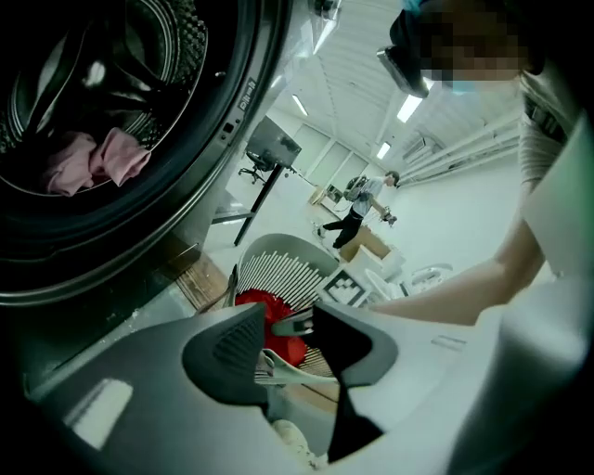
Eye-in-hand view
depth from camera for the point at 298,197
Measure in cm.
313.8 cm.
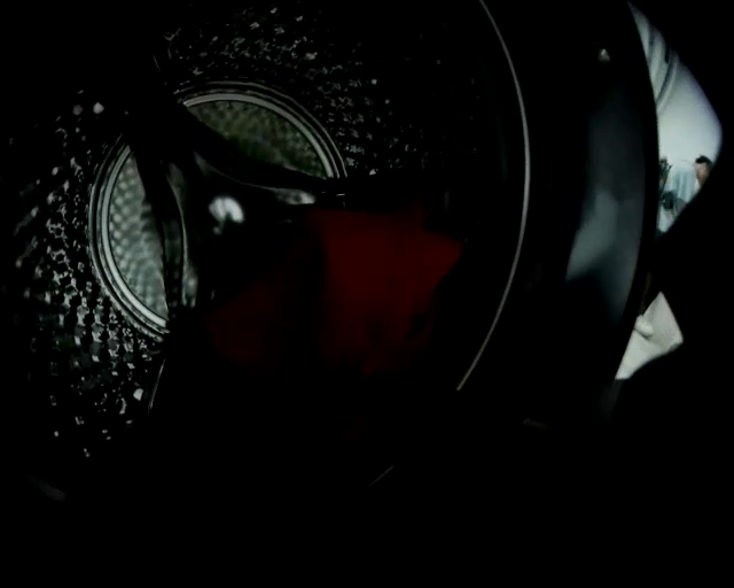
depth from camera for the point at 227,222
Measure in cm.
27.5 cm.
